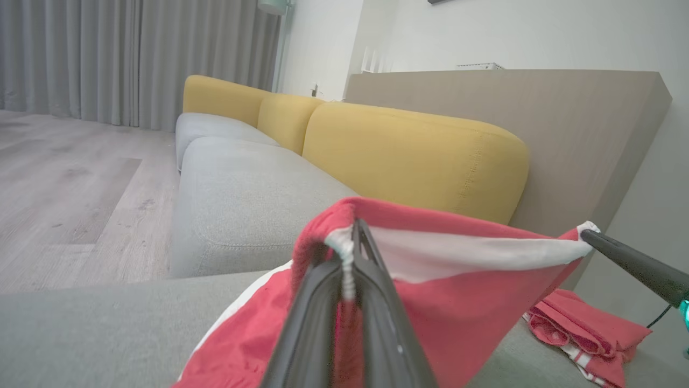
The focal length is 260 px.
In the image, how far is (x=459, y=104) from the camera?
41.36 inches

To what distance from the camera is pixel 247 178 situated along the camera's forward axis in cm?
75.0

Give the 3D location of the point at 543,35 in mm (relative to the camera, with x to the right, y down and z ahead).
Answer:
(820, -702, 1038)

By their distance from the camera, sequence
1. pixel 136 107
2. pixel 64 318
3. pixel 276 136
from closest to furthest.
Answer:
pixel 64 318 < pixel 276 136 < pixel 136 107

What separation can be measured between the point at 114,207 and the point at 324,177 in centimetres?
94.8

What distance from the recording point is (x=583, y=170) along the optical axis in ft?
2.31

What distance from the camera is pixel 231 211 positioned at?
554 mm

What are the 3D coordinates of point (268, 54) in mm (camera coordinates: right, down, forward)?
(-928, -1855, 3191)

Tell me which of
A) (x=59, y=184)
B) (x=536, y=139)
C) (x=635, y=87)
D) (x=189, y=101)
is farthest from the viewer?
(x=189, y=101)

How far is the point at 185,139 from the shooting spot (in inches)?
58.01

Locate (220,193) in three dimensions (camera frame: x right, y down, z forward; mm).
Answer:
(-300, -31, 636)

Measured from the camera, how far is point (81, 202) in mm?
1097

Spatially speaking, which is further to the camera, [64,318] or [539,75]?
[539,75]

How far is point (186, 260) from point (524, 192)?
94.4 centimetres

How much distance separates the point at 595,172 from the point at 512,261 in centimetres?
80.3

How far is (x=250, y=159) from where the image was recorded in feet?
3.15

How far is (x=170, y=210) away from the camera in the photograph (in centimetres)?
121.9

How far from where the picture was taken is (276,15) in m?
3.07

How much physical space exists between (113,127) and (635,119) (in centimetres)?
362.4

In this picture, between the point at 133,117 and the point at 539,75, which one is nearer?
the point at 539,75

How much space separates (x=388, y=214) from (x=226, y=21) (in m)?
3.67

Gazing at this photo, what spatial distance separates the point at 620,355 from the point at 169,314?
52.1cm

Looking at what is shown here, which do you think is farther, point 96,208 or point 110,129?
point 110,129
